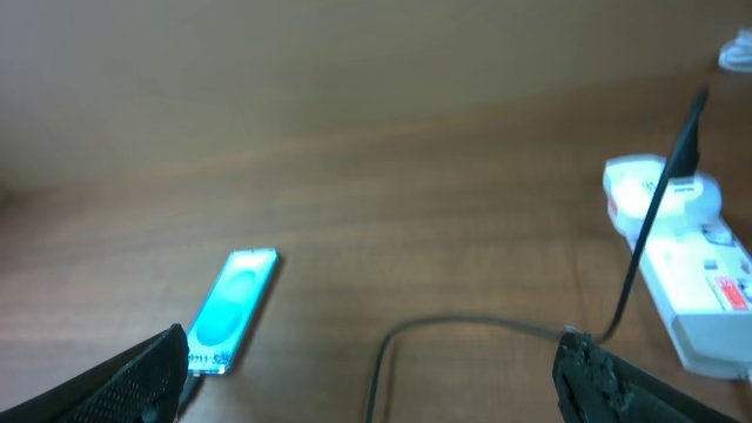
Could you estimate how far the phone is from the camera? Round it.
About 39 centimetres.
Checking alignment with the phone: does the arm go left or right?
Left.
